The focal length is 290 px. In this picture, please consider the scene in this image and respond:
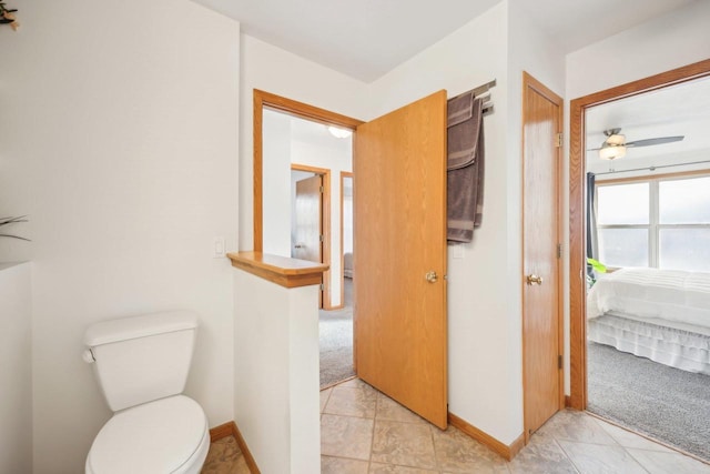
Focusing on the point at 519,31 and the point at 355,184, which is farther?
the point at 355,184

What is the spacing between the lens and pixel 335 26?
68.1 inches

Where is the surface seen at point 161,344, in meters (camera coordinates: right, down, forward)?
(-0.89, 0.49, 1.32)

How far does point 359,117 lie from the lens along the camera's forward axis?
2.38 meters

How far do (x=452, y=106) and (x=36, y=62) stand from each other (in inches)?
80.0

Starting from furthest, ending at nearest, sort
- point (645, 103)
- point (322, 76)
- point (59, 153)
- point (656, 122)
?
point (656, 122), point (645, 103), point (322, 76), point (59, 153)

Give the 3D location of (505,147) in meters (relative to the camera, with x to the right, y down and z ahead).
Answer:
(0.81, -0.48, 1.54)

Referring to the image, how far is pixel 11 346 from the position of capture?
1.08 metres

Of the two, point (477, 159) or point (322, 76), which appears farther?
point (322, 76)

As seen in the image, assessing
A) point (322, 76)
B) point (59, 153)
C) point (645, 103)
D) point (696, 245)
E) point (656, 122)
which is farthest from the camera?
point (696, 245)

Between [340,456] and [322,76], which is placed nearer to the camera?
[340,456]

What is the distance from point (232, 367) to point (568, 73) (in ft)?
9.58

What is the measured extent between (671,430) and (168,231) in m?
3.13

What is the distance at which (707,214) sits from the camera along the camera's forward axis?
14.0 ft

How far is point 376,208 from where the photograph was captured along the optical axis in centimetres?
218

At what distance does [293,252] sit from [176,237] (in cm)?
371

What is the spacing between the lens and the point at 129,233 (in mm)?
1426

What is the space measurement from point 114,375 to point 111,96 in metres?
1.29

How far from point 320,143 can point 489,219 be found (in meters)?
3.07

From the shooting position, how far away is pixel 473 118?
1633 mm

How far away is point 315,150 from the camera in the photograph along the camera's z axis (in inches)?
165

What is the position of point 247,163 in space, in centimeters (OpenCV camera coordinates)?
(-68, -46, 182)

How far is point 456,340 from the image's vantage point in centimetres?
179
